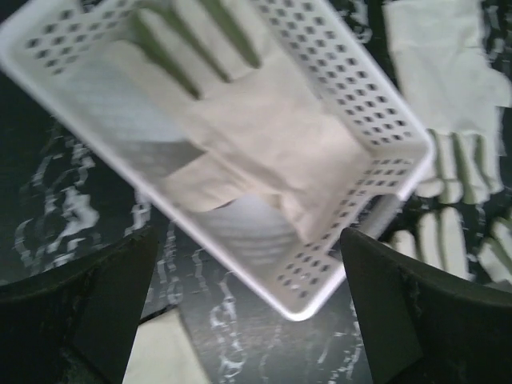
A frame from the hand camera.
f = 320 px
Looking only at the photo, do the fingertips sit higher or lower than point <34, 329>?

higher

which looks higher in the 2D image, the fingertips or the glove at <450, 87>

the glove at <450, 87>

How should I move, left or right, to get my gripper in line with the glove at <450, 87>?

right

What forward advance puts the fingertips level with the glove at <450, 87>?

0.274m

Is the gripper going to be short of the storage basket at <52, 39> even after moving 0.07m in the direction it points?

yes

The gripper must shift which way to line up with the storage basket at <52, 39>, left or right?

left

